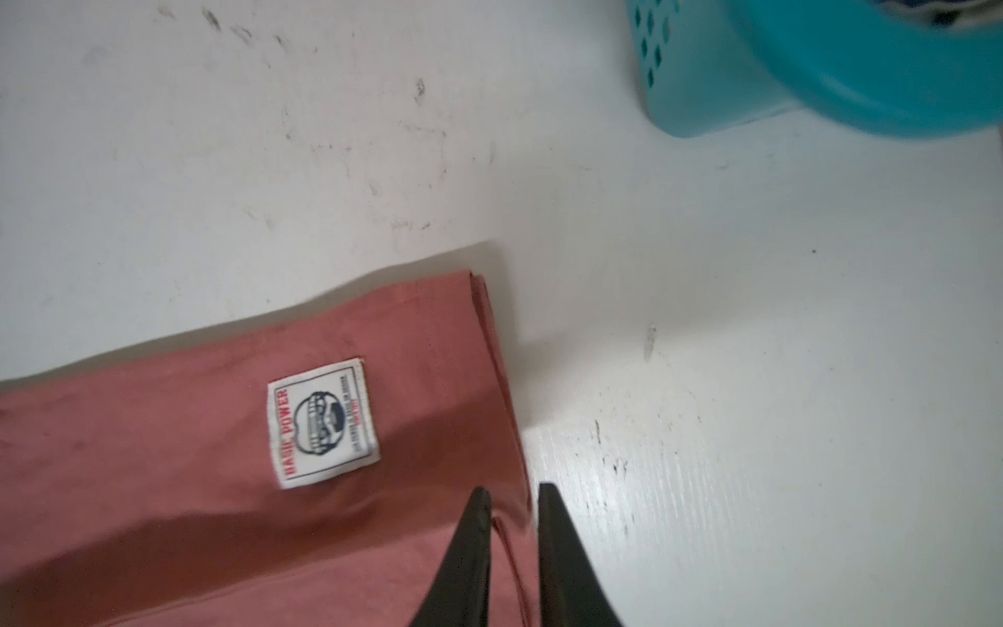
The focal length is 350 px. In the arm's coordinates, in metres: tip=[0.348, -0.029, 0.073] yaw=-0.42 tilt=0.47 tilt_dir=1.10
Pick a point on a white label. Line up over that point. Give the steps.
White label: at (322, 423)
Spot straight below the gripper: (503, 436)
Offset right in the image ≈ -0.074 m
Offset up in the image ≈ 0.005 m
Image right, in the arm's axes = (cos(yaw), sin(yaw)) = (cos(-0.42), sin(-0.42)) = (0.913, -0.408)
Image up, in the arm's axes = (-sin(yaw), cos(yaw)) = (0.408, 0.913)
Move = offset right · image right + offset up · image up = -0.074 · (0.913, -0.408) + 0.005 · (0.408, 0.913) = (-0.066, 0.035) m
Goal = tip + move = (0.348, -0.029) + (-0.066, 0.035) = (0.282, 0.006) m
Distance to move = √((-0.066)² + 0.035²) = 0.075 m
Lined up already (within 0.02 m)? 0.075 ≥ 0.02, so no
